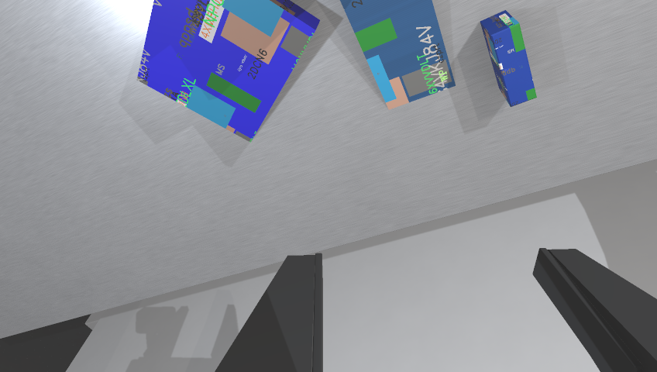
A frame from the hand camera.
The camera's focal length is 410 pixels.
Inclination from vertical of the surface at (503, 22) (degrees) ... 0°
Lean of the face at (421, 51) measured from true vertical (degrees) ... 77°
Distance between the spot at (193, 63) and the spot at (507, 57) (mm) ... 243 mm
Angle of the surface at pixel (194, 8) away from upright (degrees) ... 78°
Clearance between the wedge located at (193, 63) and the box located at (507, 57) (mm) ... 121 mm
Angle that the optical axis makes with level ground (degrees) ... 54°
